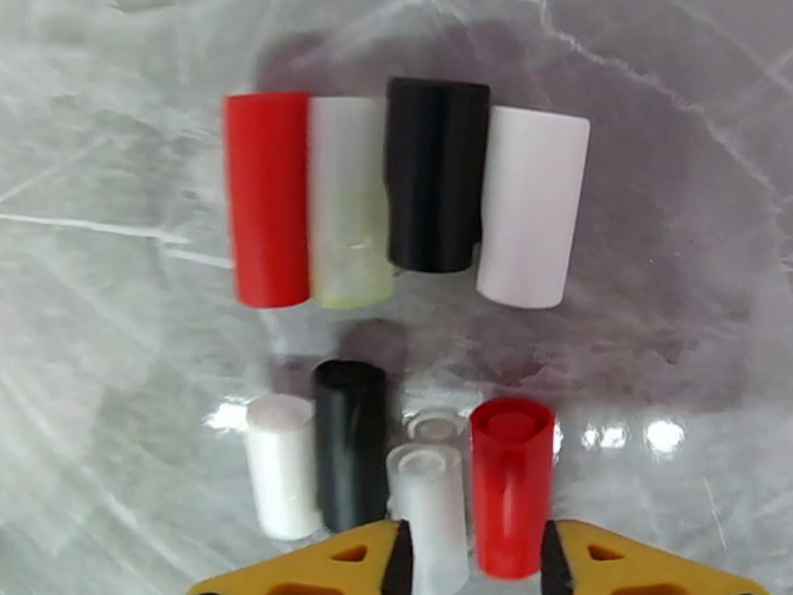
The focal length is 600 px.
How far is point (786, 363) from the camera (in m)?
0.106
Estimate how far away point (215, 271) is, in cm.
11.8
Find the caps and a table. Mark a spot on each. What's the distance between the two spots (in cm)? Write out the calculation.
Caps: at (402, 192), depth ≈ 9.5 cm
Table: at (767, 18), depth ≈ 9.1 cm
Gap in the image plane ≈ 7.2 cm
Depth gap = 9.5 - 9.1 = 0.4 cm
Straight-line distance = √(gap in the image plane² + depth gap²) = √(7.2² + 0.4²) = 7.2 cm
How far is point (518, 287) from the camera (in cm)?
9.6
